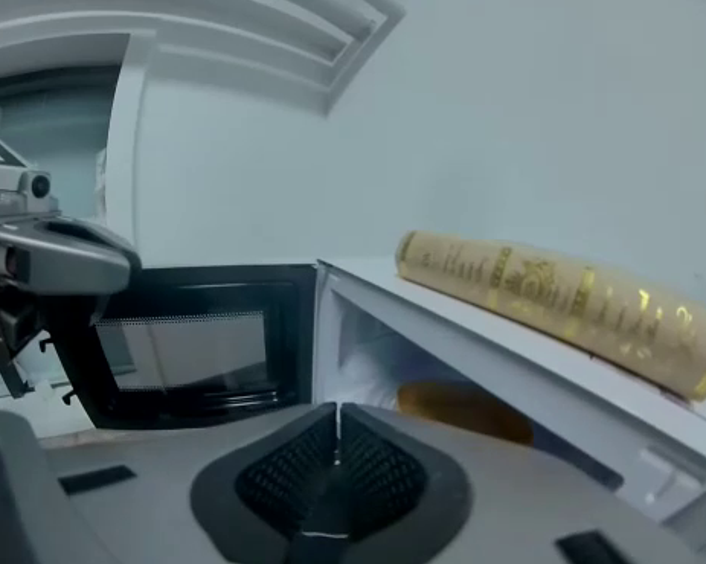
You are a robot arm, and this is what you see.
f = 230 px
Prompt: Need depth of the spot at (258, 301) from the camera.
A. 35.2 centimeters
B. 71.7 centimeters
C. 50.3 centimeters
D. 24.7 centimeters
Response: D. 24.7 centimeters

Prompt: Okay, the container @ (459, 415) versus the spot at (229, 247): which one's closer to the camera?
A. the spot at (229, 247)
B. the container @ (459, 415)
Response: B. the container @ (459, 415)

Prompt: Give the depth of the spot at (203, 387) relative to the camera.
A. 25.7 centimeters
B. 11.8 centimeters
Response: A. 25.7 centimeters

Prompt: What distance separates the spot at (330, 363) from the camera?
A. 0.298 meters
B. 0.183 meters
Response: A. 0.298 meters

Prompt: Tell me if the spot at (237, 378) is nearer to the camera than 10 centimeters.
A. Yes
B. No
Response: B. No

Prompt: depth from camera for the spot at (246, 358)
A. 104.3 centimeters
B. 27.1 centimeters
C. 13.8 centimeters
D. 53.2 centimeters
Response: B. 27.1 centimeters

